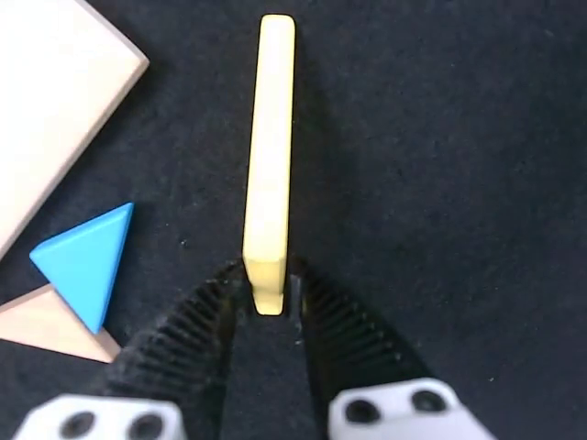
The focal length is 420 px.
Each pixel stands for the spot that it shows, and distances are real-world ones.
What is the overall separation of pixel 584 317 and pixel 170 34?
0.178m

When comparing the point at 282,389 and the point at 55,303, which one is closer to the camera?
the point at 55,303

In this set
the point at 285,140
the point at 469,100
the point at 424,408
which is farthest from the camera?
the point at 469,100

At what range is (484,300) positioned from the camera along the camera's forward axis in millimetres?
155

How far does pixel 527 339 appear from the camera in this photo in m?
0.164

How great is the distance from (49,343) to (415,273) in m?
0.128

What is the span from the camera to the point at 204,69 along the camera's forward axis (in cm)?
11.8

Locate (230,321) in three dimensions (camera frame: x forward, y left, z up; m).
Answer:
(0.106, 0.015, -0.027)

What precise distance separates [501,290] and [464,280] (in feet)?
0.050

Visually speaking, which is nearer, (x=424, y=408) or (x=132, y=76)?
(x=424, y=408)

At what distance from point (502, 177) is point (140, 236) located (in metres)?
0.119

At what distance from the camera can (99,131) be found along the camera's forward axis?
0.401 ft

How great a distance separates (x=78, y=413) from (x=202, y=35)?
0.095 metres

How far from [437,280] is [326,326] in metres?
0.068

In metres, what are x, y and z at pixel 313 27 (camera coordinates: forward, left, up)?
(0.115, -0.007, 0.052)

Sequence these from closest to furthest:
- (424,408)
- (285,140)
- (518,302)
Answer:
1. (424,408)
2. (285,140)
3. (518,302)

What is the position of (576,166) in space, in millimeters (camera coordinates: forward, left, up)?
(135, -93, 15)

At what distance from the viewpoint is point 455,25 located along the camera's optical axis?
0.386ft

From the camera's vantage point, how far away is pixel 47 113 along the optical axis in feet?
0.380

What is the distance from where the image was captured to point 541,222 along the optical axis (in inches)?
5.62

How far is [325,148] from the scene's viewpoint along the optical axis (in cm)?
12.9

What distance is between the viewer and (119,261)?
0.456 feet

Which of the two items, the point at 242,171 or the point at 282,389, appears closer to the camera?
the point at 242,171
